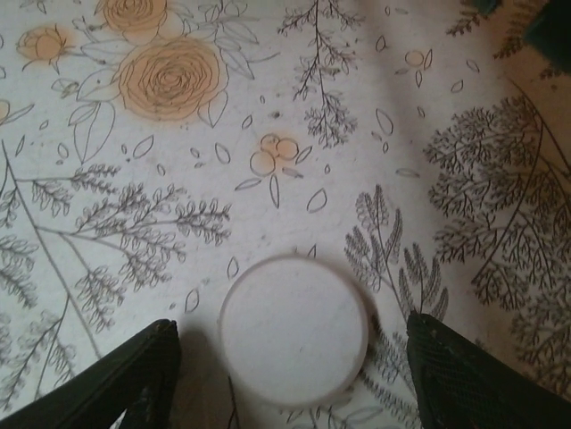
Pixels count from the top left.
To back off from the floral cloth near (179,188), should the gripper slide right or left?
right
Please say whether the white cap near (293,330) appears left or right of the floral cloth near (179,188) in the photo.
right
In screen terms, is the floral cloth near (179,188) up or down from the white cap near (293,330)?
up
